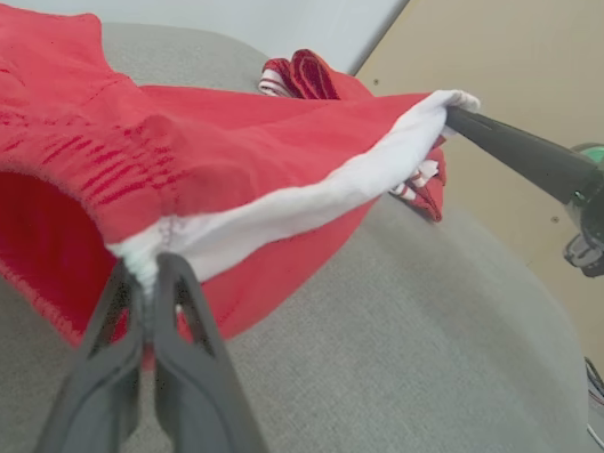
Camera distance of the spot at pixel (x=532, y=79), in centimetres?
131.0 centimetres
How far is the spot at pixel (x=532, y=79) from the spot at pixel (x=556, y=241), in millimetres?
346 millimetres
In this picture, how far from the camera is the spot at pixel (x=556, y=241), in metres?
1.354 metres
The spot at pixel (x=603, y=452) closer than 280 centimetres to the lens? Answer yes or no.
Yes
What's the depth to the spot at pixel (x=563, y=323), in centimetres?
55.9 centimetres
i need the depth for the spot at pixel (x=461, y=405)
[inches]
12.5 inches
